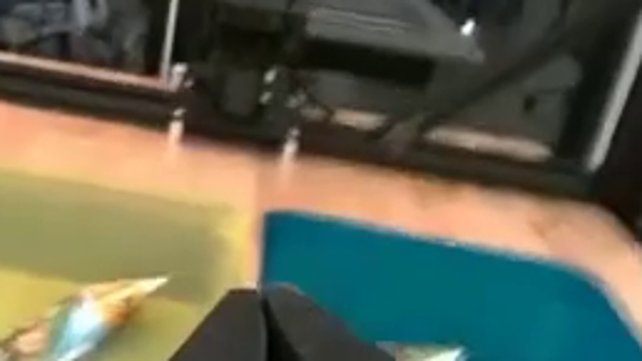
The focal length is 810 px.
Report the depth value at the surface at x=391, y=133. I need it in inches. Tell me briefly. The surface at x=391, y=133 has a depth from the camera of 31.6 inches.
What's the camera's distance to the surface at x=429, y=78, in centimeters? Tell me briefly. The distance from the camera to the surface at x=429, y=78 is 113.2 centimeters.
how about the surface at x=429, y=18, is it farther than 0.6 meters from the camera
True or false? true
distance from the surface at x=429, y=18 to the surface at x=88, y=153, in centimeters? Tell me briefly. Measured point to point, the surface at x=429, y=18 and the surface at x=88, y=153 are 73.0 centimeters apart.
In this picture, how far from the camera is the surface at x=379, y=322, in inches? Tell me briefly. The surface at x=379, y=322 appears at a camera distance of 18.7 inches.
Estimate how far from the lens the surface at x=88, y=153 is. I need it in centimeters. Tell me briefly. Seen from the camera, the surface at x=88, y=153 lies at a depth of 65.8 centimeters.
